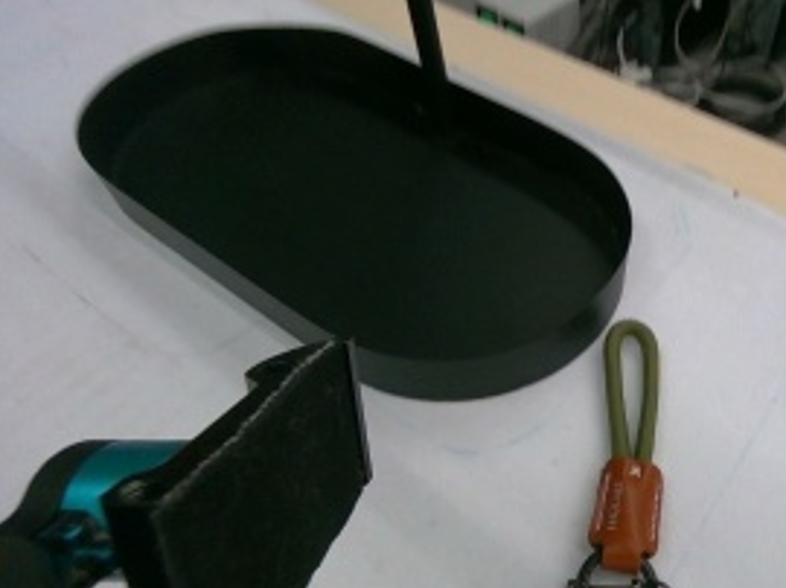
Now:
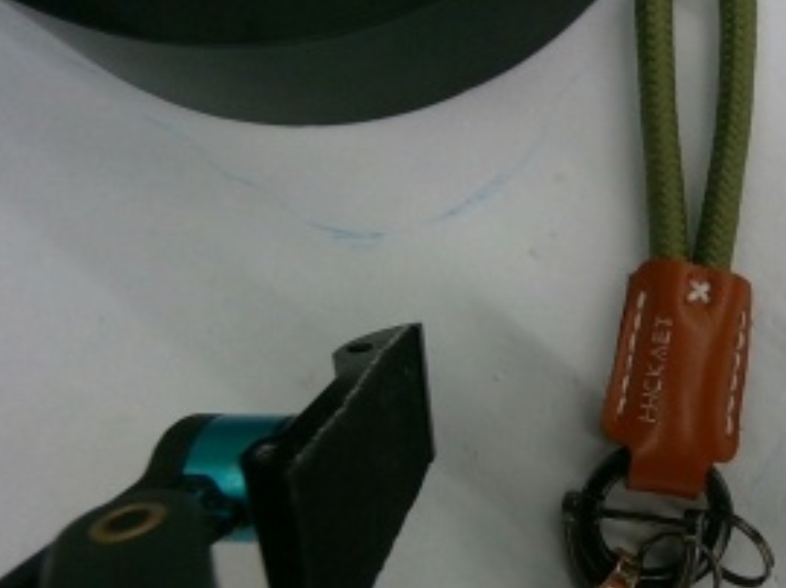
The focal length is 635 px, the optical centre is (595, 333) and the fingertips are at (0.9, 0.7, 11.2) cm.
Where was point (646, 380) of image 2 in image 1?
[611, 510]
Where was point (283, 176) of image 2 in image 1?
[429, 423]
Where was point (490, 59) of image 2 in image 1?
[532, 374]
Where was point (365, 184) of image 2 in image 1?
[470, 429]
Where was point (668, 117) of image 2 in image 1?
[619, 396]
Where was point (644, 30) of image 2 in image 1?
[607, 360]
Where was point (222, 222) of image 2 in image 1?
[395, 445]
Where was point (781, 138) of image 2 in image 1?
[674, 409]
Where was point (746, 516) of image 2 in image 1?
[667, 583]
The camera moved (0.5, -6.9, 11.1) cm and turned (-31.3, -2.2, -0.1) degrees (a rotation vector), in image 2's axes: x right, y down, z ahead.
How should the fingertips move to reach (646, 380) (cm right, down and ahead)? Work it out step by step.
In image 1: (611, 510)
Lens distortion: small
With the camera's turn undone = (611, 510) rotated by (31.3, 2.2, 0.1) degrees = (636, 154)
Disparity in y = 154 - 380 = -226 px
Pixels from centre = 154 - 333 = -179 px
Depth = (focal length * move down - pixels from centre * move ahead) / disparity = (635 * (-6.9) - (-179) * 11.1) / (-226) = (-4381.5 - (-1986.9)) / (-226) = -2394.6 / (-226) = 10.6 cm
Right of the camera = (x - centre x) * depth / focal length = (646 - 595) * 10.6 / 635 = 0.9 cm
Down from the camera = (y - centre y) * depth / focal length = (380 - 333) * 10.6 / 635 = 0.8 cm
Offset = (right, down, depth) - fingertips = (0.9, 0.8, 10.6) - (0.9, 0.7, 11.2) = (0.0, 0.1, -0.6) cm
Between the fingers? yes
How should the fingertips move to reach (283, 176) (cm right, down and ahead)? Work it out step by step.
In image 1: (429, 423)
Lens distortion: small
With the camera's turn undone = (429, 423) rotated by (31.3, 2.2, 0.1) degrees = (444, 61)
Disparity in x = 444 - 283 = 161 px
Pixels from centre = 444 - 595 = -151 px
Depth = (focal length * move right - pixels from centre * move ahead) / disparity = (635 * 0.5 - (-151) * 11.1) / 161 = (317.5 - (-1676.1)) / 161 = 1993.6 / 161 = 12.4 cm
Right of the camera = (x - centre x) * depth / focal length = (283 - 595) * 12.4 / 635 = -6.1 cm
Down from the camera = (y - centre y) * depth / focal length = (176 - 333) * 12.4 / 635 = -3.1 cm
Offset = (right, down, depth) - fingertips = (-6.1, -3.1, 12.4) - (0.9, 0.7, 11.2) = (-7.0, -3.8, 1.2) cm
Between the fingers? no
